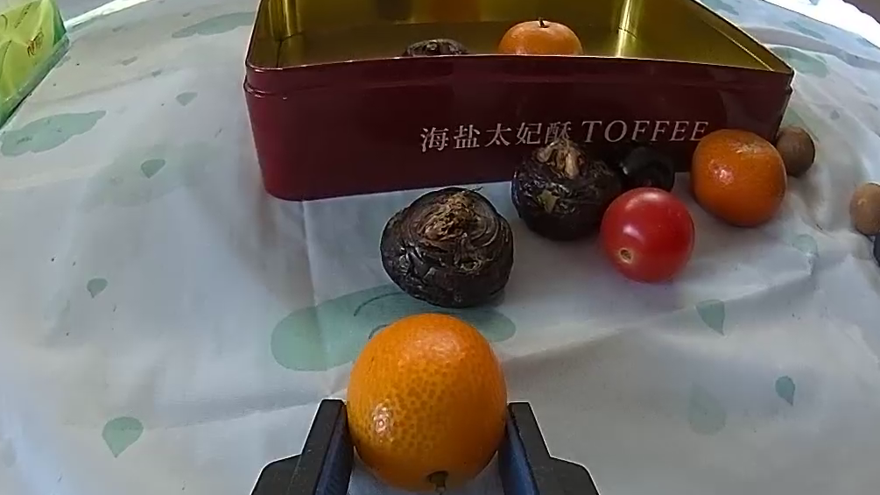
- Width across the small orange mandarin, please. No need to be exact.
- about 3 centimetres
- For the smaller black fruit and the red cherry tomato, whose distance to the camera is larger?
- the smaller black fruit
